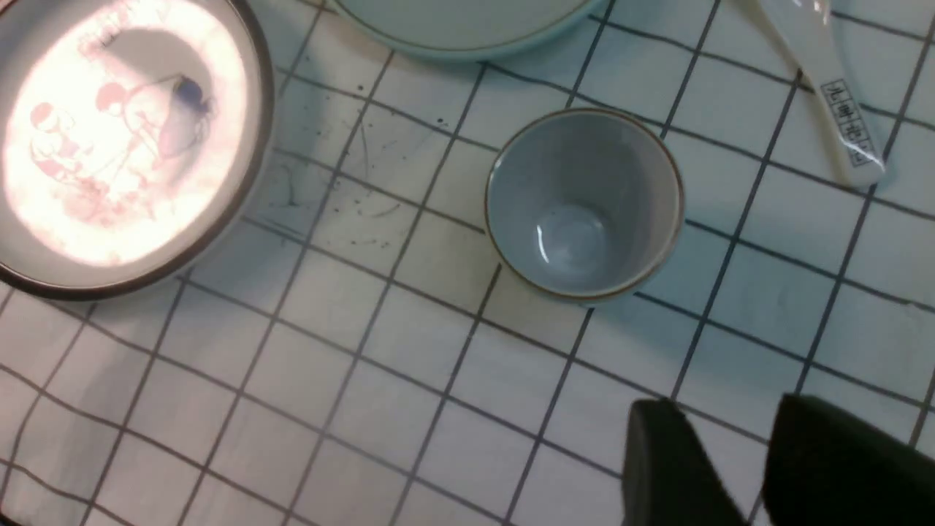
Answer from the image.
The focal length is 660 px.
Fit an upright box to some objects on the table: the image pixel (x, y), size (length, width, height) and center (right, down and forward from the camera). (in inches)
gray ceramic cup: [584, 205], [2.8, 2.7, 2.9], [1.9, -0.7, 11.0] in

